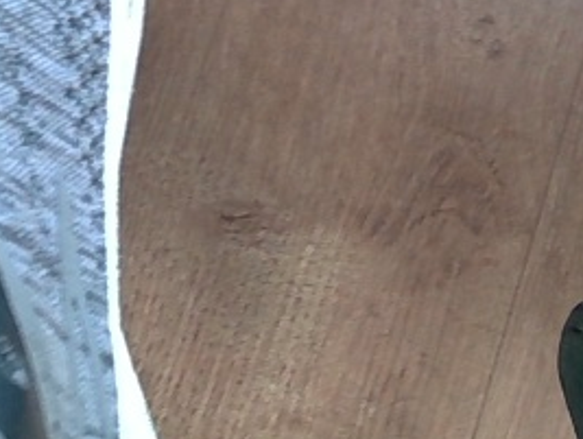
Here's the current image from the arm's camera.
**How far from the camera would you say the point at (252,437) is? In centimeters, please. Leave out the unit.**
18.3

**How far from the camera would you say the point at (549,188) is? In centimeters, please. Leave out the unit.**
19.0

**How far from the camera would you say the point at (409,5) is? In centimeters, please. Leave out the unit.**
18.1

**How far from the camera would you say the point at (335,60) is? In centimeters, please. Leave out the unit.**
17.8

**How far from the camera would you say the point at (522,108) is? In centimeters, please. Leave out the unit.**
18.8

